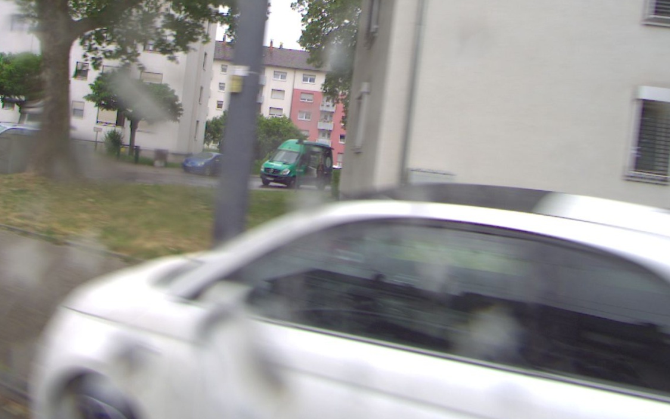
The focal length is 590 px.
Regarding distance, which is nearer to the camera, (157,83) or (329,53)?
(329,53)

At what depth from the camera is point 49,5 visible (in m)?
12.1

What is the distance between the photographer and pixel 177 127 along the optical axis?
137 ft

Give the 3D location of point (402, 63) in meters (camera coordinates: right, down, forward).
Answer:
(1.19, -2.53, 10.59)

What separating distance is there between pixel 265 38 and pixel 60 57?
25.8 feet

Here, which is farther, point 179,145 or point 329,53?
point 179,145

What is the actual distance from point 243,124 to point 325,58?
3107 cm

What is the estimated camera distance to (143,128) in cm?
4189

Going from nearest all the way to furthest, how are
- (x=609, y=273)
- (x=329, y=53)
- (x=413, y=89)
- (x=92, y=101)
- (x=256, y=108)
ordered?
(x=609, y=273), (x=256, y=108), (x=413, y=89), (x=92, y=101), (x=329, y=53)

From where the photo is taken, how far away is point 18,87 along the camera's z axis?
27515mm

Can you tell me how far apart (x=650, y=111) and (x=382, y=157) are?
509 centimetres

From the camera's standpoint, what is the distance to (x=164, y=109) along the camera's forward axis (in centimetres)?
3532

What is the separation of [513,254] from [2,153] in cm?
1506

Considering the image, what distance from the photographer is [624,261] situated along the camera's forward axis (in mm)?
1782

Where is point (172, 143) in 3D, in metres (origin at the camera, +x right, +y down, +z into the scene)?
(-11.97, -4.61, 41.93)

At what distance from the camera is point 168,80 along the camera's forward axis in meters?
41.6

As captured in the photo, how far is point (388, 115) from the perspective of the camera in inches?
420

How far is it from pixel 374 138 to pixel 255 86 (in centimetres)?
508

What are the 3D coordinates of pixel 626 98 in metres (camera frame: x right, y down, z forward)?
(5.07, -1.90, 10.84)

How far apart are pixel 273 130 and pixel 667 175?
54.7 m

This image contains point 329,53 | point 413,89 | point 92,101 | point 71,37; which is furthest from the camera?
point 329,53

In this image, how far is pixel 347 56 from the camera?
36626 millimetres

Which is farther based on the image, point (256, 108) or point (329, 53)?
point (329, 53)
